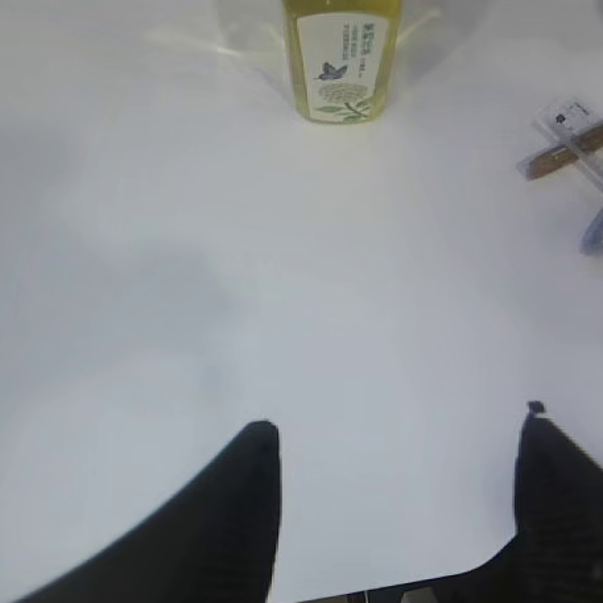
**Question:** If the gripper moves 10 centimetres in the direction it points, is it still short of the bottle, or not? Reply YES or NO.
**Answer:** YES.

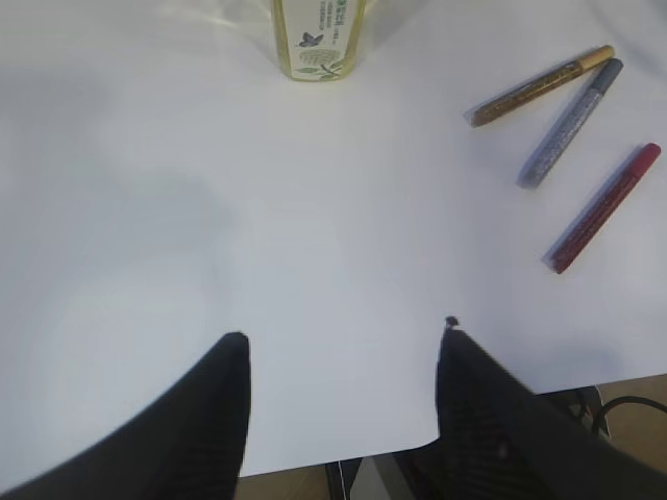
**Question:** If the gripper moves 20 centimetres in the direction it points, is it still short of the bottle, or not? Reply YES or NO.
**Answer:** YES.

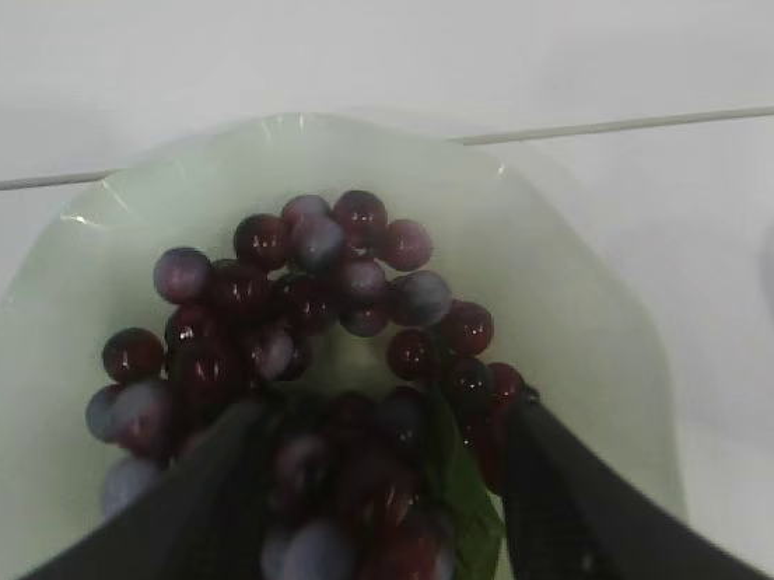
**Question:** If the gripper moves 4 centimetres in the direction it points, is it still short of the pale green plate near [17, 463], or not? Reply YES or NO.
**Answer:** YES.

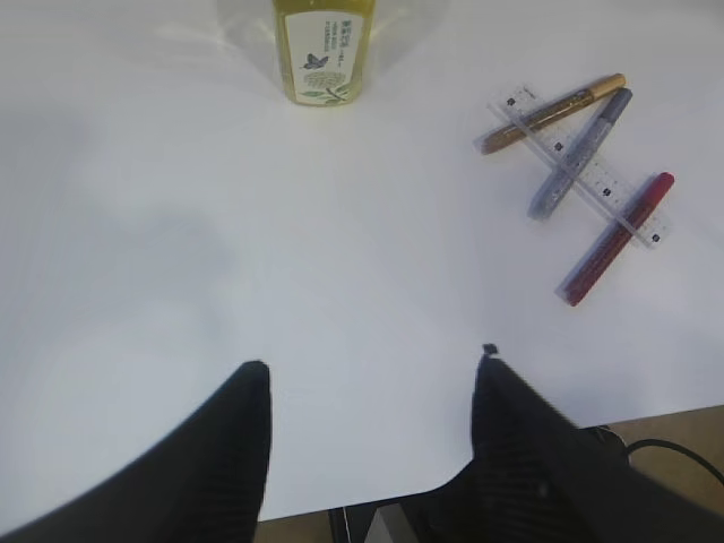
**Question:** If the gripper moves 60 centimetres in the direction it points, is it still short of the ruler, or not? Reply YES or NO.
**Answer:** NO.

